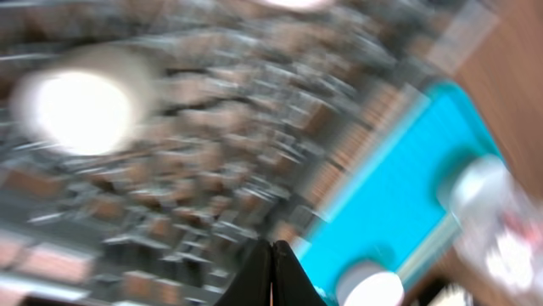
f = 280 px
1. Is the point at x=278, y=204 farther from the camera than the point at x=114, y=160?
yep
2. From the camera's point of view, which is nearer: the point at x=330, y=208 or the point at x=240, y=17?
the point at x=240, y=17
3. Judging from the image, how far is the point at x=278, y=204 from the point at x=114, y=160 (centimetres)?
~19.0 cm
